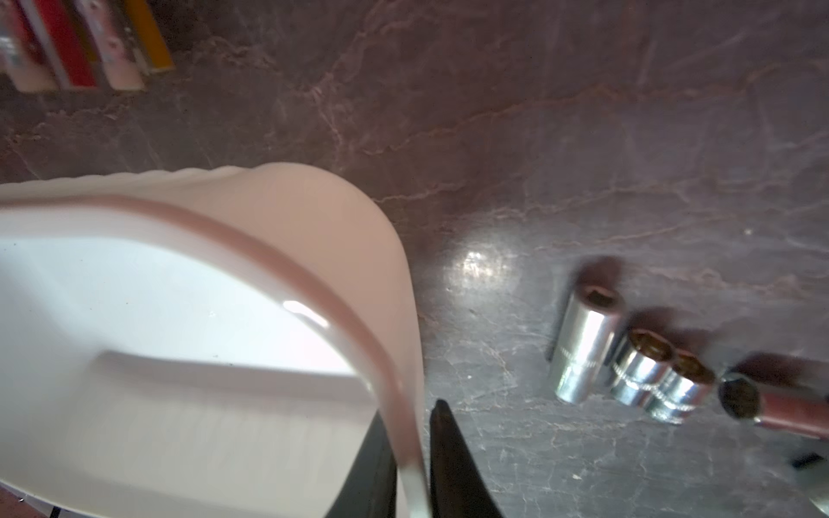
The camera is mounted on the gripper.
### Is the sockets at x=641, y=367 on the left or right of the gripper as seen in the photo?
right

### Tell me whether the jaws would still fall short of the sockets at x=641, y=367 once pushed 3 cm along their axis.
No.

